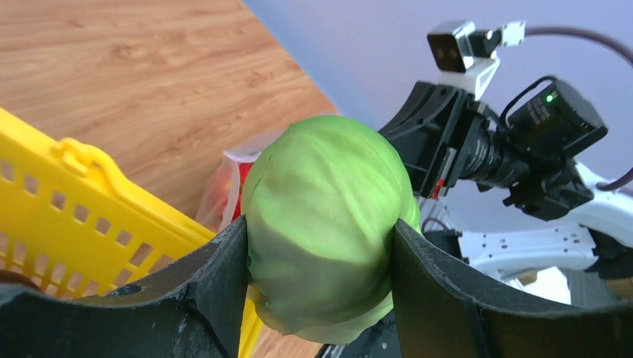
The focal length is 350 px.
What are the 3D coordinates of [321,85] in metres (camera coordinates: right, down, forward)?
(0.014, -0.242, 0.900)

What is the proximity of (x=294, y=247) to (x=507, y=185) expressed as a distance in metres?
0.321

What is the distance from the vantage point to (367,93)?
2.776 ft

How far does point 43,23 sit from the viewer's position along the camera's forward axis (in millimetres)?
514

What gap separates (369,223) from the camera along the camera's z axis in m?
0.121

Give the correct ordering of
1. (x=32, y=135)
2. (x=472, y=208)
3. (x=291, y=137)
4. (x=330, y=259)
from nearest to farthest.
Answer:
(x=330, y=259) → (x=291, y=137) → (x=32, y=135) → (x=472, y=208)

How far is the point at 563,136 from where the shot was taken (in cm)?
29.8

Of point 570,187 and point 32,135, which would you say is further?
point 570,187

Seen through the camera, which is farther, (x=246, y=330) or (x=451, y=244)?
(x=451, y=244)

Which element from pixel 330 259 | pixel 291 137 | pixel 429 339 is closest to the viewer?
pixel 429 339

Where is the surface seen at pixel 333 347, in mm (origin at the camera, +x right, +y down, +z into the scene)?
(25, 248, 503)

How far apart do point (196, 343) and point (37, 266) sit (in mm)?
313

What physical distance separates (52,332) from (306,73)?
914 millimetres

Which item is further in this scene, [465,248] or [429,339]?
[465,248]

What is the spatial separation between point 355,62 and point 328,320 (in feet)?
2.554

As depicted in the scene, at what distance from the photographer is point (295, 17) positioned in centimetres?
85.3

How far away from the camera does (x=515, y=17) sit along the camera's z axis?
0.628 m

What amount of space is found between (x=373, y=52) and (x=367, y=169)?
2.401 ft

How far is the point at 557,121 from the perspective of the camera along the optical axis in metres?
0.292

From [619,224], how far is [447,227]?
0.417 meters

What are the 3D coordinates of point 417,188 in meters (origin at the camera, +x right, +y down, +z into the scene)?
(0.092, 0.008, 0.313)

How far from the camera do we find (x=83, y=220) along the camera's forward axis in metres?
0.239

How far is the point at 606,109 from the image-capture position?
2.042 feet
